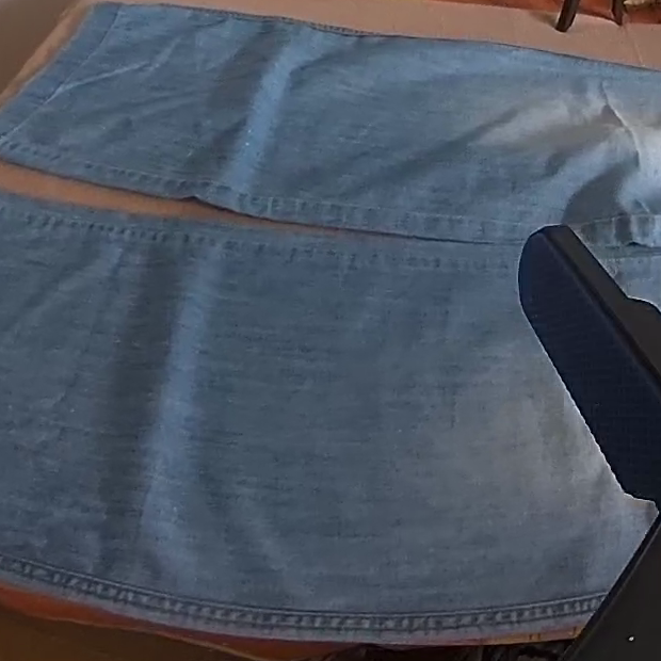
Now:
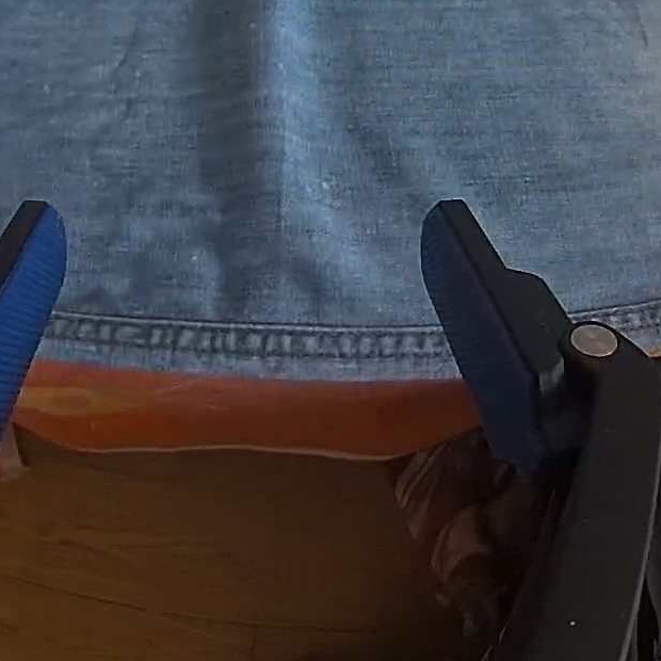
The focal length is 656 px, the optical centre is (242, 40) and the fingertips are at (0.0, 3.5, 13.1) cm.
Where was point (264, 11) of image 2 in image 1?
[160, 384]
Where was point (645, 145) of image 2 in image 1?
[415, 509]
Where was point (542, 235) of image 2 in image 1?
[312, 561]
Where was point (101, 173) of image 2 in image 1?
[38, 473]
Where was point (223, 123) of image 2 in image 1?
[118, 457]
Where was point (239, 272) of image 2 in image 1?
[111, 551]
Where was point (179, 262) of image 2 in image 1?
[77, 538]
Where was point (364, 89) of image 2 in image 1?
[217, 447]
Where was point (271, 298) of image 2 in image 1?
[127, 569]
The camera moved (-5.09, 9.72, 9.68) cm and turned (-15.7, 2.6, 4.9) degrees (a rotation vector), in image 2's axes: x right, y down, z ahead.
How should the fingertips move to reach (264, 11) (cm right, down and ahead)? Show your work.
Same point in image 1: (160, 384)
Lens distortion: too large to triangulate
Estimated depth ≈ 23.1 cm
Right of the camera = (x - centre x) · depth / focal length = (264 - 242) · 23.1 / 656 = 0.8 cm
Down from the camera = (y - centre y) · depth / focal length = (11 - 40) · 23.1 / 656 = -1.0 cm
From the fingertips = (right, down, depth) - fingertips = (0.8, -1.0, 23.1) - (0.0, 3.5, 13.1) = (0.8, -4.5, 10.0) cm
Between the fingers? no
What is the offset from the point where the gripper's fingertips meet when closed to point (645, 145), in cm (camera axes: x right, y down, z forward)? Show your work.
Same point in image 1: (415, 509)
Lens distortion: large, but it mostly cancels out here
With the camera's turn undone = (415, 509) rotated by (15.7, -2.6, -4.9) degrees = (390, 262)
Disparity in x = 390 - 645 = -255 px
Pixels from centre = 390 - 242 = 148 px
Depth = (focal length · move right - pixels from centre · move ahead) / disparity = (656 · (-5.09) - 148 · 9.68) / (-255) = (-3339.04 - 1432.64) / (-255) = -4771.68 / (-255) = 18.7 cm
Right of the camera ≈ 13.4 cm
Down from the camera ≈ 3.5 cm
From the fingertips = (right, down, depth) - fingertips = (13.4, 3.5, 18.7) - (0.0, 3.5, 13.1) = (13.4, 0.0, 5.6) cm
Between the fingers? no
